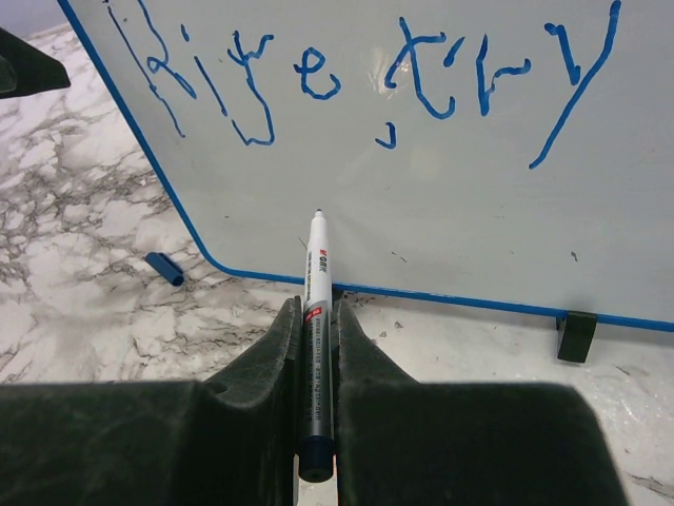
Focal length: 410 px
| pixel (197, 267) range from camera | 33.3 cm. |
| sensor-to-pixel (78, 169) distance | 45.2 cm. |
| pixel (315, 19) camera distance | 15.2 cm. |
